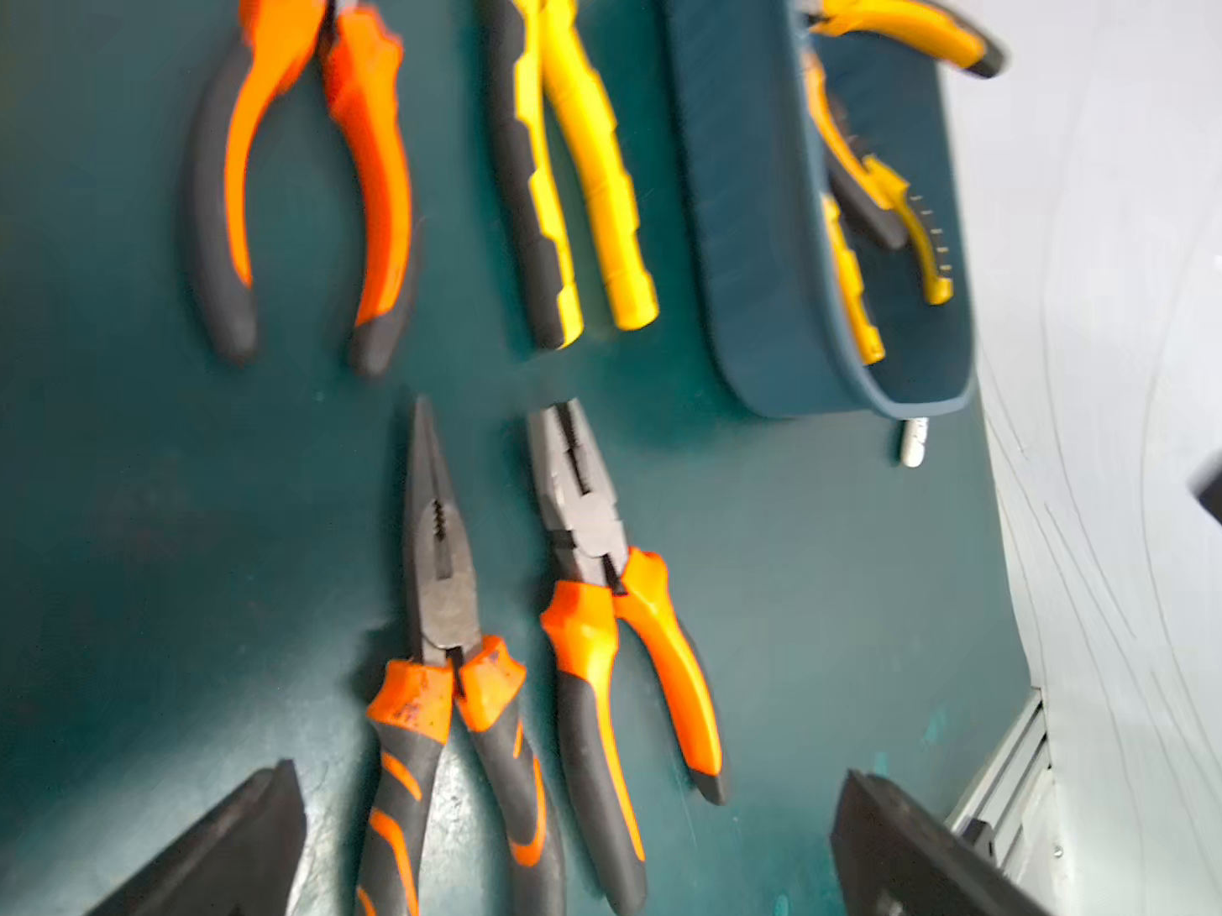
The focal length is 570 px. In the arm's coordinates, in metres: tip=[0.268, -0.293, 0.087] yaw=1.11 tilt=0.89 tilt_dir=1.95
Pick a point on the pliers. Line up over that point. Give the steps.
Pliers: pixel (459, 662)
Where the gripper would land: (413, 729)
Offset right in the picture ≈ 0.016 m
Offset up in the picture ≈ 0.013 m
Picture right, in the arm's axes = (cos(yaw), sin(yaw)) = (cos(1.11), sin(1.11)) = (0.445, 0.896)
Picture up, in the arm's axes = (-sin(yaw), cos(yaw)) = (-0.896, 0.445)
Move = offset right × picture right + offset up × picture up = 0.016 × (0.445, 0.896) + 0.013 × (-0.896, 0.445) = (-0.005, 0.020) m
Target = tip + move = (0.268, -0.293) + (-0.005, 0.020) = (0.263, -0.273) m
Distance to move = √((-0.005)² + 0.020²) = 0.021 m
Already lined up (within 0.02 m)? 0.021 ≥ 0.02, so no
